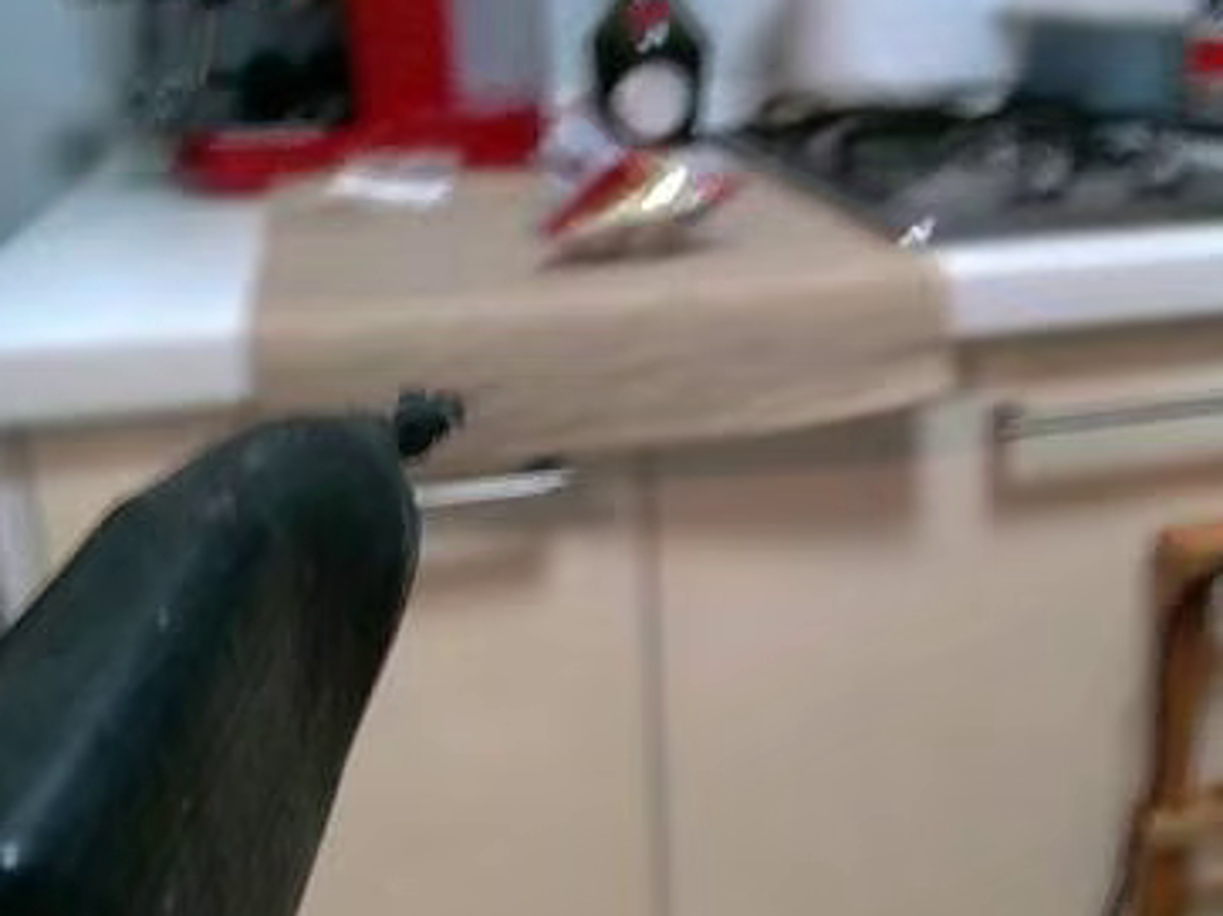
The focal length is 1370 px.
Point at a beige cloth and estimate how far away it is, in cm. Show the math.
Location: (785, 319)
Endpoints: (255, 319), (944, 319)
Size in the image = 944 - 255 = 689 px
Real size ~ 32.3 cm
Distance = focal length * real size / size in the image = 1370 * 32.3 / 689 = 64.2 cm
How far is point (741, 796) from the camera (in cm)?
75.1
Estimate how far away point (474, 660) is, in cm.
68.2
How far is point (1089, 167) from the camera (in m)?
0.862
